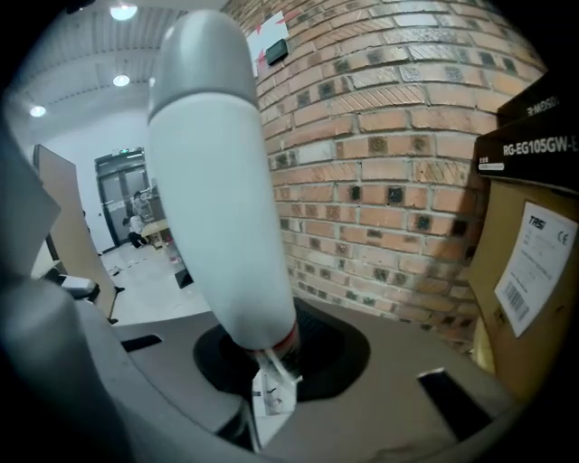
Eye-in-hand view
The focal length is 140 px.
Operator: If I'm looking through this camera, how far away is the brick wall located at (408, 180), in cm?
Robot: Close to 23.6 cm.
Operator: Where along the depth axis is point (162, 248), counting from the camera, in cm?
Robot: The camera is 235.3 cm from point (162, 248).
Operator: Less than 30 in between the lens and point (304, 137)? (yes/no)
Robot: yes
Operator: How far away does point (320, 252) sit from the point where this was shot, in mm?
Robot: The camera is 473 mm from point (320, 252).
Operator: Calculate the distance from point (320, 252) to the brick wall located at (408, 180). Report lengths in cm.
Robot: Roughly 34.2 cm.
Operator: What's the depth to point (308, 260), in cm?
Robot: That's 52.4 cm.
